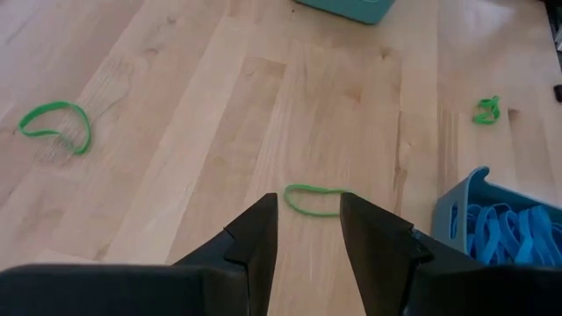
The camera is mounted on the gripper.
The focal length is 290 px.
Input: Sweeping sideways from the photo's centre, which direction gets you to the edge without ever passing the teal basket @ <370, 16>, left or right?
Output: left
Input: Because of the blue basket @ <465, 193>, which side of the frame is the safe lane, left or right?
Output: left
